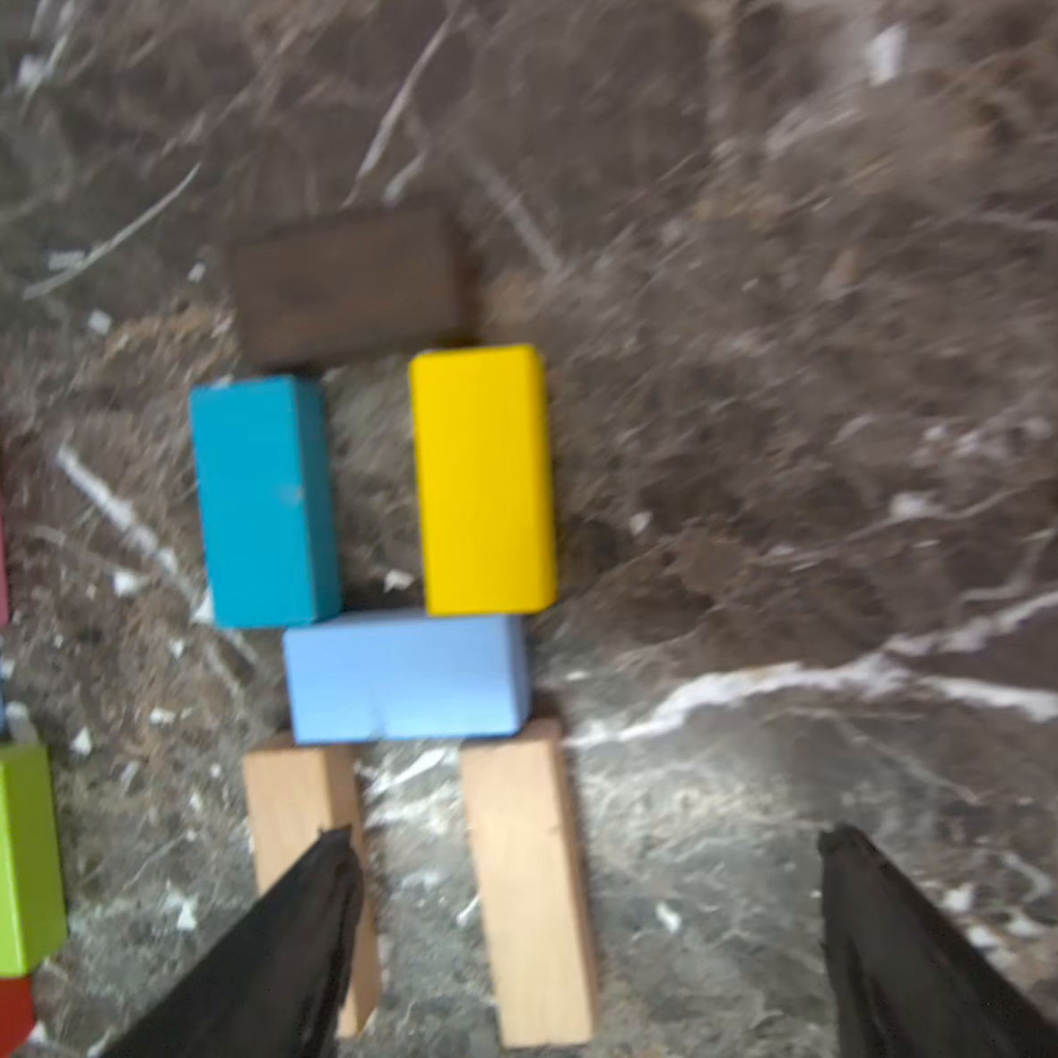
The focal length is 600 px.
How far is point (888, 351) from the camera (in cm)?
14.7
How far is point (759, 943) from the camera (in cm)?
16.0
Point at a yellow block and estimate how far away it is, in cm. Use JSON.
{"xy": [483, 465], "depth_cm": 14.7}
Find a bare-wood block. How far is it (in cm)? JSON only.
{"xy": [304, 798], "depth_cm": 16.2}
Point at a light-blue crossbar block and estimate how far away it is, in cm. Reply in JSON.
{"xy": [394, 674], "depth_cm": 15.5}
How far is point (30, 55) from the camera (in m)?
0.175
